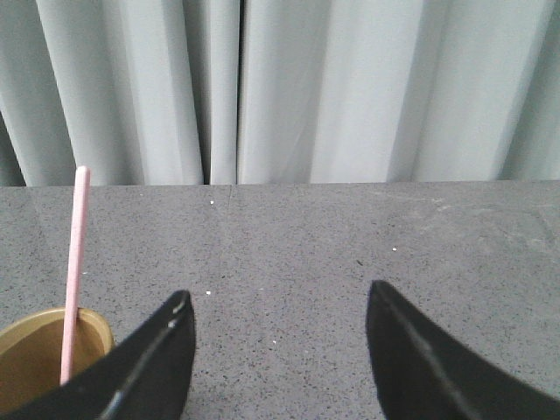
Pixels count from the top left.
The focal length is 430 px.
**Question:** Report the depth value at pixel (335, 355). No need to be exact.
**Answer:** 41 centimeters

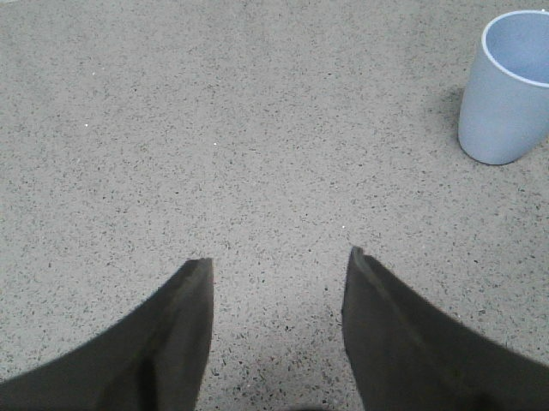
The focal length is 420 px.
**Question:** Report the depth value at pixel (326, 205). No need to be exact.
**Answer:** 36 centimeters

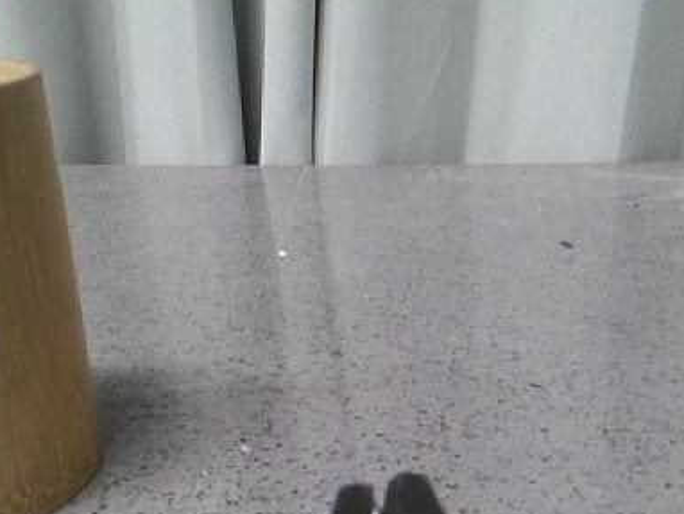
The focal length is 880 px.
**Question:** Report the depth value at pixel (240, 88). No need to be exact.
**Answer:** 69 centimeters

